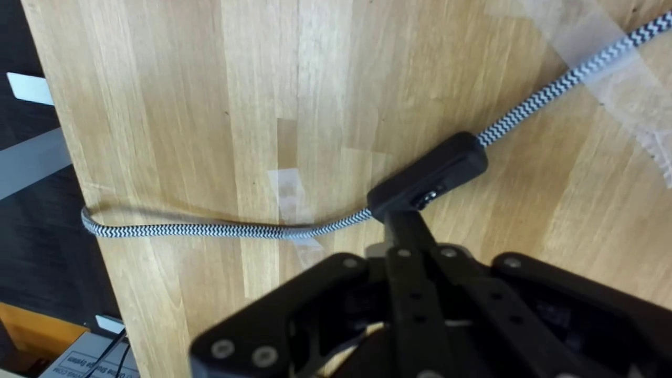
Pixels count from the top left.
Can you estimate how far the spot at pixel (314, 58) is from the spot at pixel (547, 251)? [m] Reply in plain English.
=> approx 0.15 metres
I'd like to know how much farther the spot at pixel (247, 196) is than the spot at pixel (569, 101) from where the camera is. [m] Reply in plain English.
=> 0.06 metres farther.
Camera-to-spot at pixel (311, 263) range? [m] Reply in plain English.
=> Maybe 0.23 metres.
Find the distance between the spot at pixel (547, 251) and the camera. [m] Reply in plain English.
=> I'd say 0.19 metres.
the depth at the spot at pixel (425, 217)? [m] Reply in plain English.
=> I'd say 0.20 metres.
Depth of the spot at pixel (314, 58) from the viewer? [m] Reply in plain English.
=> Approximately 0.17 metres.
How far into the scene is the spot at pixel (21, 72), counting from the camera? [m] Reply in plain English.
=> Looks like 1.08 metres.
